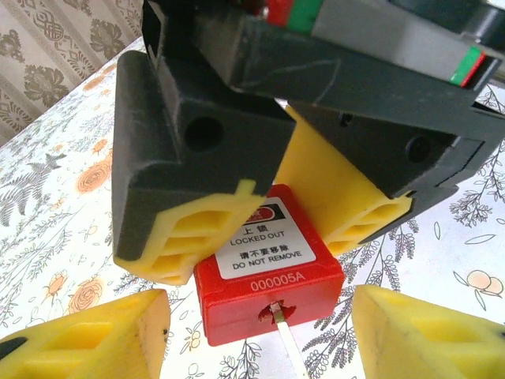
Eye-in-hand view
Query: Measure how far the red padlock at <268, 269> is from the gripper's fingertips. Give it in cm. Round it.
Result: 2
